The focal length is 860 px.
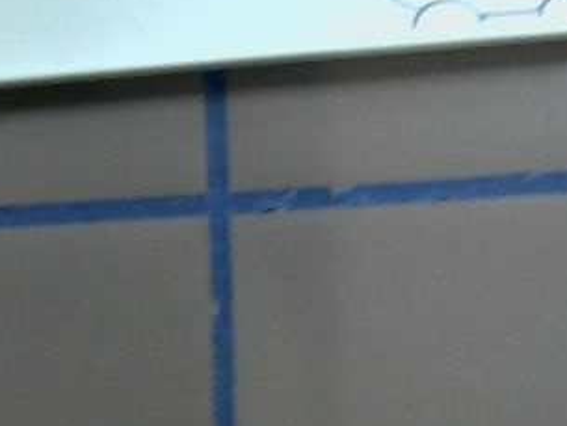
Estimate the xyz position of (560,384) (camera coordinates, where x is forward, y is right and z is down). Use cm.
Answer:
(34.6, 11.6, 7.1)

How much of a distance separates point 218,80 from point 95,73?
0.05 meters

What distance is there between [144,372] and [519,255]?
0.549ft

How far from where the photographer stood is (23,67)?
39.7 cm

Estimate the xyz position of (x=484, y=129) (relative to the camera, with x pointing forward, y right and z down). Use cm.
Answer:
(37.1, 8.7, -3.6)

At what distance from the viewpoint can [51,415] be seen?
36.8 centimetres

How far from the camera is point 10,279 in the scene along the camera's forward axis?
38.2 cm

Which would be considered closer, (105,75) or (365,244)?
(365,244)

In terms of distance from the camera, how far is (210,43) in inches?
15.35

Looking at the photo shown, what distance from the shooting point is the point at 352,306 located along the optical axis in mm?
363

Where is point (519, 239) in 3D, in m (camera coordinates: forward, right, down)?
(0.360, 0.100, 0.011)

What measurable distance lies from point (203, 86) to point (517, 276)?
16.0 cm

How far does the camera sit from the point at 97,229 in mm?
382

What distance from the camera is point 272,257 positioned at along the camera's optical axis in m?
0.37

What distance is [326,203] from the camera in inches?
14.66

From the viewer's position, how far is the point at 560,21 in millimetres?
374

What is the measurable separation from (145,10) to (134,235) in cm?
10.0

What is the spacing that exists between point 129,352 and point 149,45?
0.14 metres

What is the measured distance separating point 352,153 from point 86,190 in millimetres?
117
